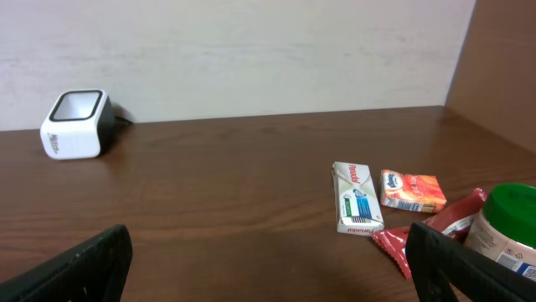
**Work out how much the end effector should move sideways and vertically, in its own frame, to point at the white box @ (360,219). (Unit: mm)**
The sideways and vertical offset from the gripper's axis to the white box @ (360,219) is 108 mm to the right and 131 mm down.

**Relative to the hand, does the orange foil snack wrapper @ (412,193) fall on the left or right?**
It's right for the orange foil snack wrapper @ (412,193).

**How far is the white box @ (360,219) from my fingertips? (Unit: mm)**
Something like 248 mm.

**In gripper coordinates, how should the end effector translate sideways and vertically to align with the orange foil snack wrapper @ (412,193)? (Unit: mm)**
To center the orange foil snack wrapper @ (412,193) on the tool axis, the gripper moves 188 mm to the right and 124 mm down.

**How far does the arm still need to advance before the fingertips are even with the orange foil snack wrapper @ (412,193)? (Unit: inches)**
It's 8.8 in.

